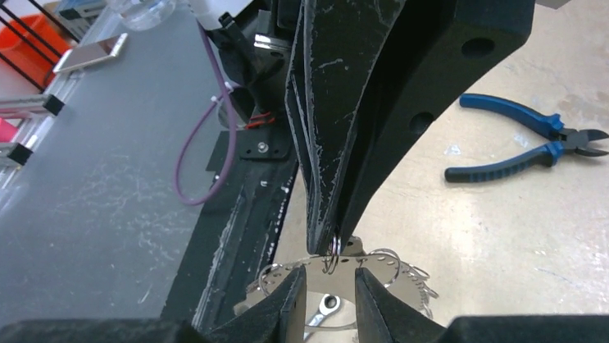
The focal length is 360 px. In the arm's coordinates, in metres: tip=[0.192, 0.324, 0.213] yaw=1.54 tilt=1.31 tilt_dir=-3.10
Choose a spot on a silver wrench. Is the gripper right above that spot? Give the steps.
Silver wrench: pixel (329, 305)
Where the gripper would land: (390, 332)
Gap right in the picture ~ -0.057 m
Gap up in the picture ~ 0.028 m
Picture right, in the arm's axes = (cos(yaw), sin(yaw)) = (cos(1.54), sin(1.54)) = (0.031, 1.000)
Picture up, in the arm's axes = (-sin(yaw), cos(yaw)) = (-1.000, 0.031)
Move = gap right * picture right + gap up * picture up = -0.057 * (0.031, 1.000) + 0.028 * (-1.000, 0.031) = (-0.030, -0.056) m
New position = tip + move = (0.192, 0.324) + (-0.030, -0.056) = (0.162, 0.268) m
Distance to move = sqrt((-0.030)**2 + (-0.056)**2) = 0.064 m
Lined up (within 0.02 m)? 0.064 >= 0.02, so no
